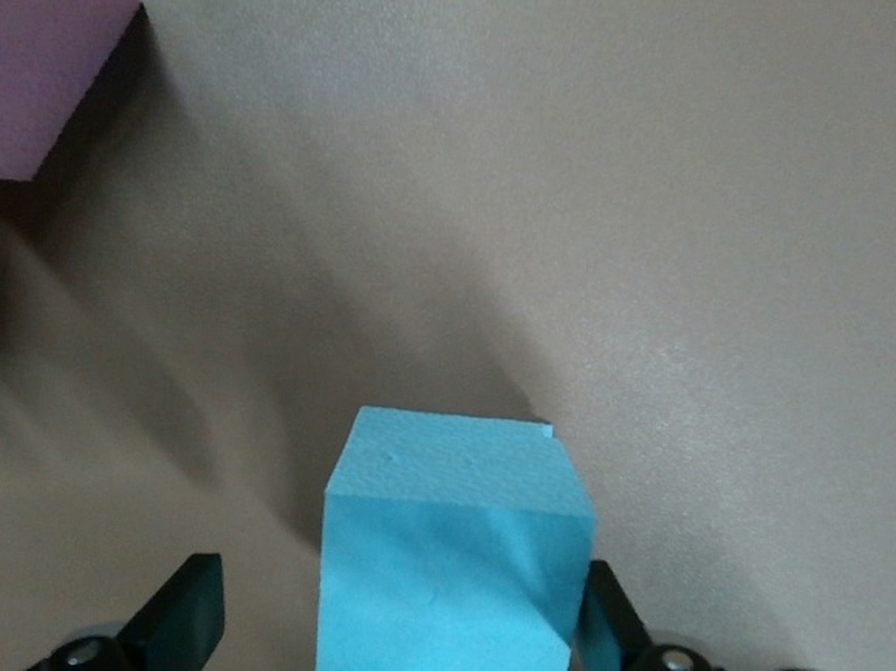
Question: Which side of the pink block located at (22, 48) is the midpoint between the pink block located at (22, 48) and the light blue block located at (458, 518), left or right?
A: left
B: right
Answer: B

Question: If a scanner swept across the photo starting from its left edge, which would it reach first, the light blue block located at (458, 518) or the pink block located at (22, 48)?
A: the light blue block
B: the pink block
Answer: B

